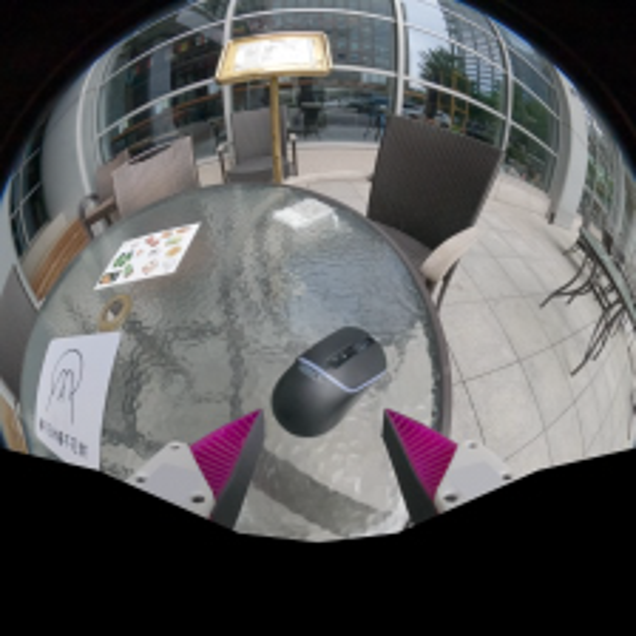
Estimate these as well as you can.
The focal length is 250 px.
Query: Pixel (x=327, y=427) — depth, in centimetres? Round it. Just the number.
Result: 19
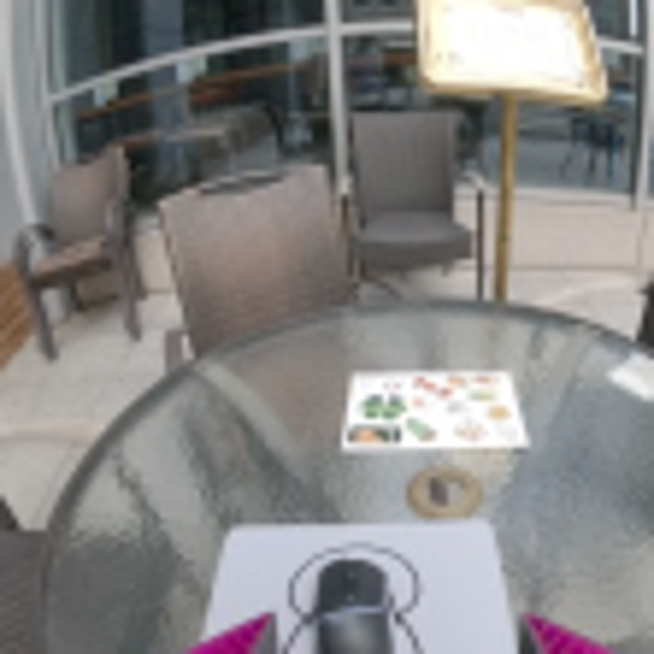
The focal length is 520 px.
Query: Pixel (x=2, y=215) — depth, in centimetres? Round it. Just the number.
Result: 268
